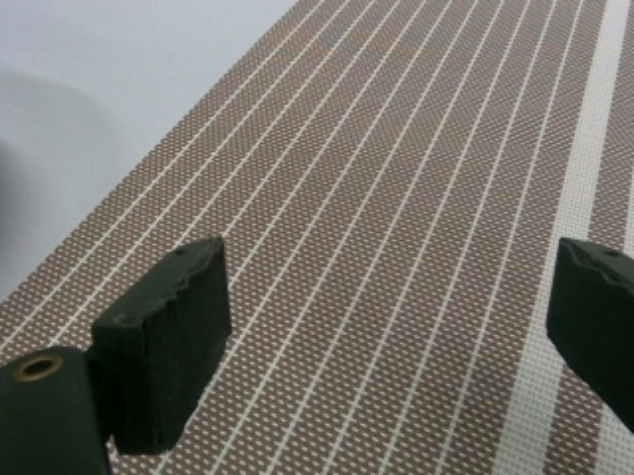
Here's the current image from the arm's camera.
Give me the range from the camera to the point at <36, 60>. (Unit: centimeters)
21.8 centimeters.
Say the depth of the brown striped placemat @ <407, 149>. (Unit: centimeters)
16.5 centimeters.
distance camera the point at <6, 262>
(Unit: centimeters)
15.2 centimeters.
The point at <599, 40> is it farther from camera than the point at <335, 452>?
Yes.
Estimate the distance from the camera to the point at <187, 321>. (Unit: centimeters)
7.3 centimeters.
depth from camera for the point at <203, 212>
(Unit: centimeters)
15.6 centimeters.
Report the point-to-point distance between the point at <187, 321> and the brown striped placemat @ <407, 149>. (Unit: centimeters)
11.8 centimeters.
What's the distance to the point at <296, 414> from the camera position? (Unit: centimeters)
11.5 centimeters.
